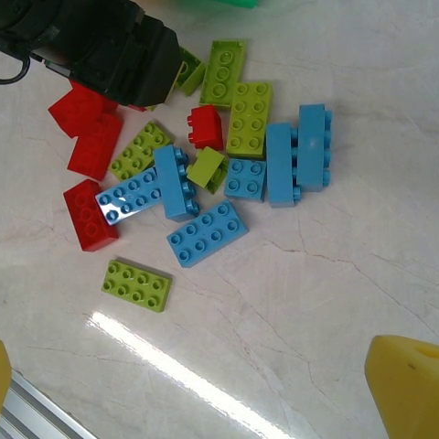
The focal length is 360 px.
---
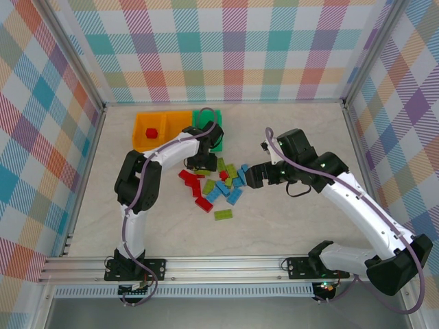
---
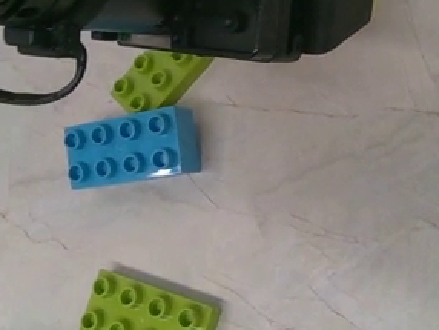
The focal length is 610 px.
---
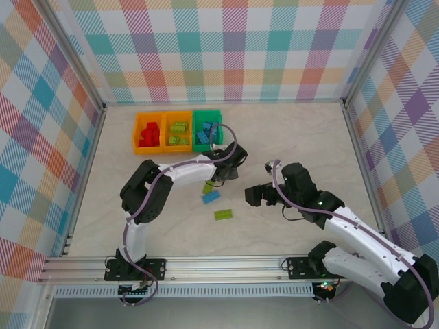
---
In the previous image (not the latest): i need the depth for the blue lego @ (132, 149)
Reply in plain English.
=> 28.6 cm, roughly.
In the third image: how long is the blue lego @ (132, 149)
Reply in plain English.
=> Approximately 6.9 cm.
